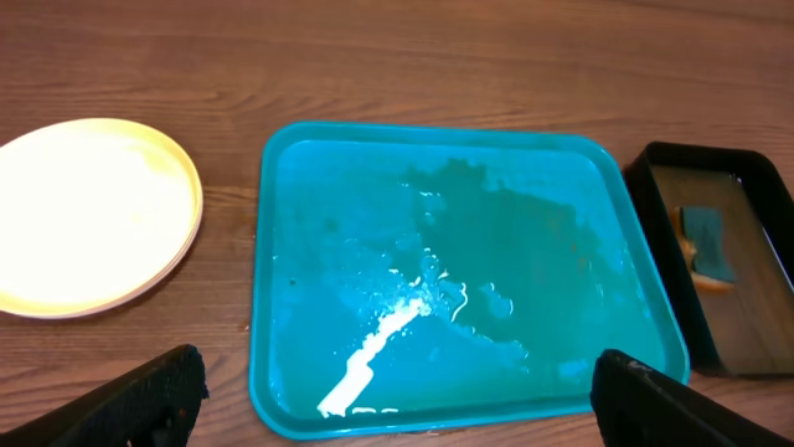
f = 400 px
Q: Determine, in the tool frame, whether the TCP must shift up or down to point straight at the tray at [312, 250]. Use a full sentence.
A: To aim directly at the tray at [312, 250], the end effector must shift, in its own frame, down.
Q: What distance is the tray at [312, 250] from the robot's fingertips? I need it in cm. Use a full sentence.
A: The distance separating the tray at [312, 250] from the fingertips is 29.7 cm.
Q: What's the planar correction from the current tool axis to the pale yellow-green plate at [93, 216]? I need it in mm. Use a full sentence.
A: Aligning the claw with the pale yellow-green plate at [93, 216] in gripper coordinates takes 270 mm left and 77 mm down.
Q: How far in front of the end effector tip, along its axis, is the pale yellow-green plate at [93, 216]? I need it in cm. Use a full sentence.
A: Counting only the direction the gripper points, the pale yellow-green plate at [93, 216] is ahead of the jaw tips by 24.9 cm.
